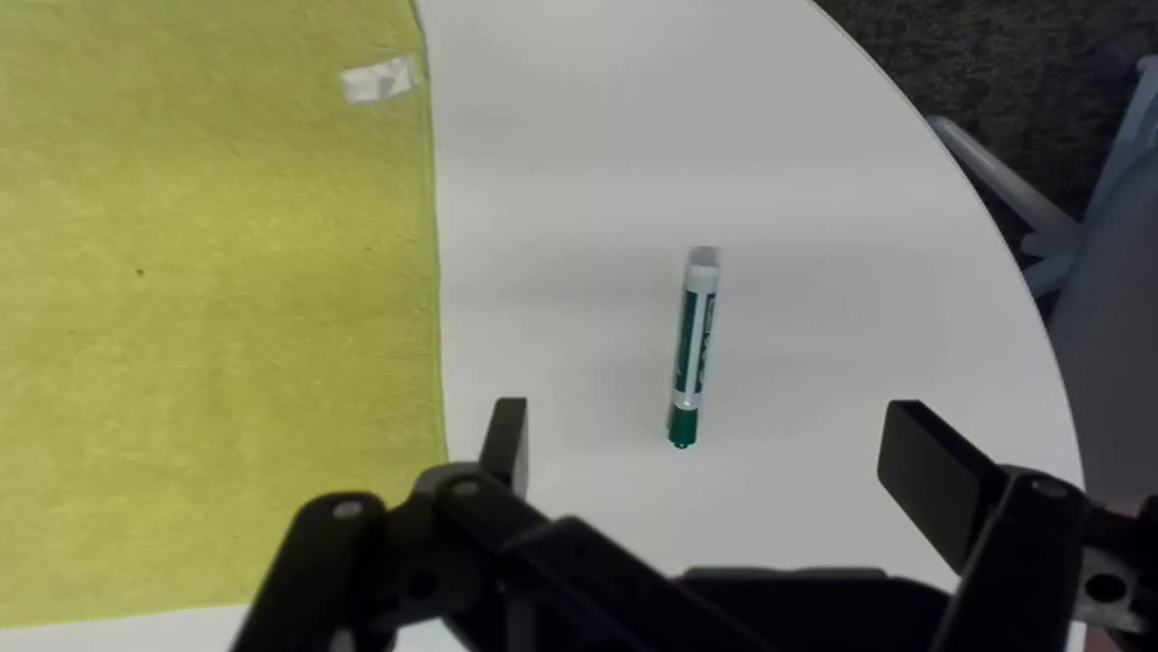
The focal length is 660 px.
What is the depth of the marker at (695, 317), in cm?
43.6
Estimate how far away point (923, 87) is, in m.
1.152
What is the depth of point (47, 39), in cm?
33.0
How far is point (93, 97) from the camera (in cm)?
34.0
